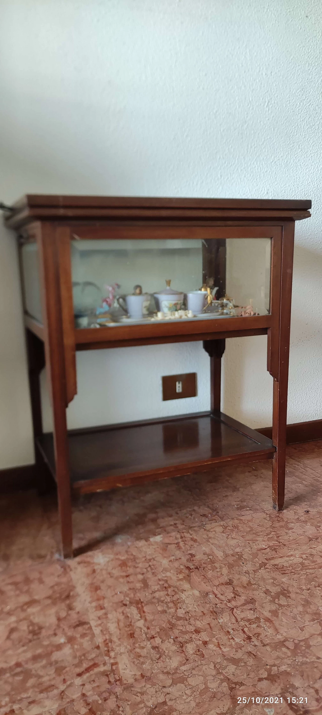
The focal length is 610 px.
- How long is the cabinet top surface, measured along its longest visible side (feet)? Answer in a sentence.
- The span of the cabinet top surface along its longest direction is 2.0 feet.
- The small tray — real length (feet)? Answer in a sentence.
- The overall length of the small tray works out to 1.0 feet.
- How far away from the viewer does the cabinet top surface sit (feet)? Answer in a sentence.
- Seen from the camera, the cabinet top surface lies at a depth of 4.3 feet.
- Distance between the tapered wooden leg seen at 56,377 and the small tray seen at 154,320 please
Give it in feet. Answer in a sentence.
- The actual distance between the tapered wooden leg seen at 56,377 and the small tray seen at 154,320 is close to 0.8 feet.
